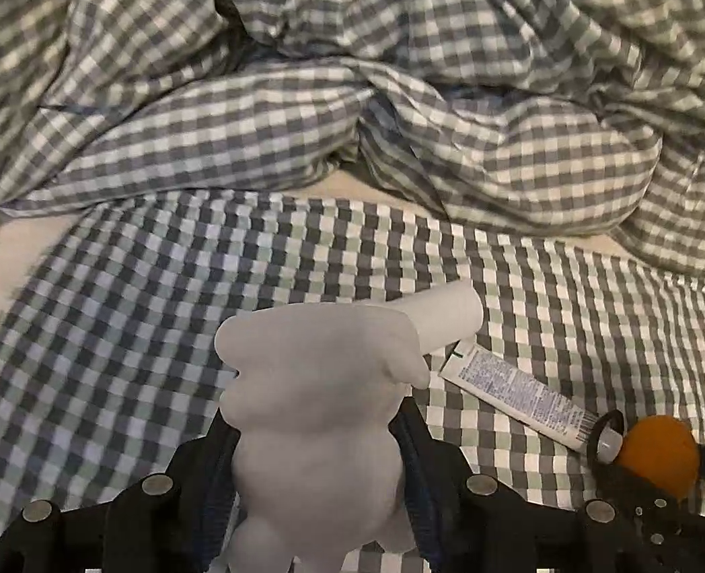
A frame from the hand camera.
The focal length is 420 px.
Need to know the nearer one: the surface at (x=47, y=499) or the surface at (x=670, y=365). The surface at (x=47, y=499).
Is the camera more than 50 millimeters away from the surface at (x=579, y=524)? Yep.
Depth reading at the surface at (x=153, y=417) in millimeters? ~185 millimeters.
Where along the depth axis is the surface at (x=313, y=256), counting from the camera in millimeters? ~268 millimeters.
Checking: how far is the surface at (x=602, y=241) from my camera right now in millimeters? ~326 millimeters.
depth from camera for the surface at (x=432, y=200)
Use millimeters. ~304 millimeters.
